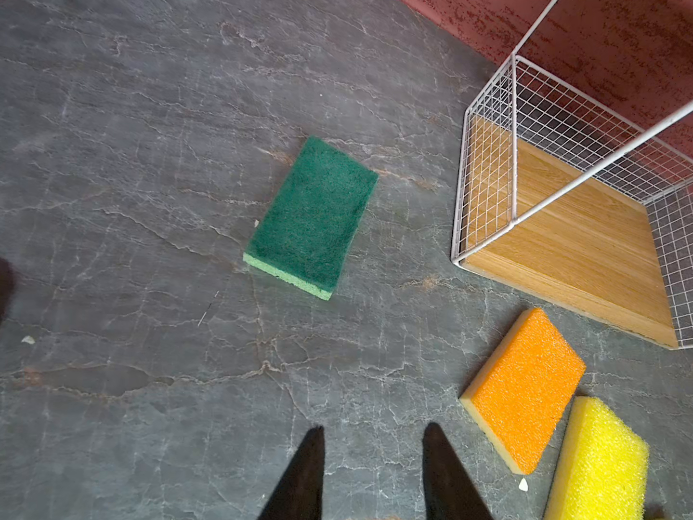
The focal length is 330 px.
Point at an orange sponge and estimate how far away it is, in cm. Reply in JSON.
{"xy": [517, 396], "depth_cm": 26.5}
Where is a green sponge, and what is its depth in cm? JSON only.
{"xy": [302, 240], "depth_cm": 24.4}
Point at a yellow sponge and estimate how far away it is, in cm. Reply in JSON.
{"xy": [594, 513], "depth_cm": 25.4}
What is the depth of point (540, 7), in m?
0.422
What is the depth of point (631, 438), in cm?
29.3
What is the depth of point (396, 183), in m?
0.323
